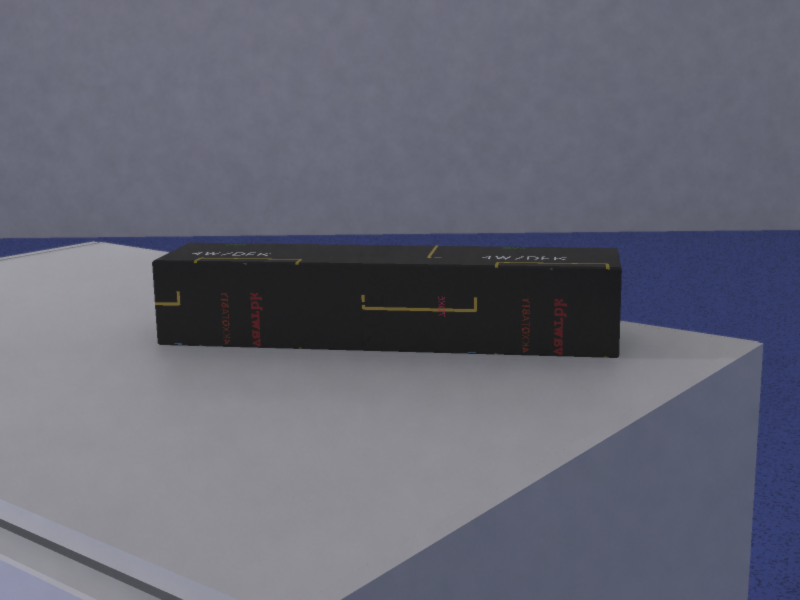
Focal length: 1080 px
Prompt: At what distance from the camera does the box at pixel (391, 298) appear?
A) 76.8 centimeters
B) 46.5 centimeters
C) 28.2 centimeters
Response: B

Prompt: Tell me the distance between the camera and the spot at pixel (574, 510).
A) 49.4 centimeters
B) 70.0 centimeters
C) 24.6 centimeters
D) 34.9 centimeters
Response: D

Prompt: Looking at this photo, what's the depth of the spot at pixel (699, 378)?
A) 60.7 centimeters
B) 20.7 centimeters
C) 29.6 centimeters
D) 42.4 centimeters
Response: D

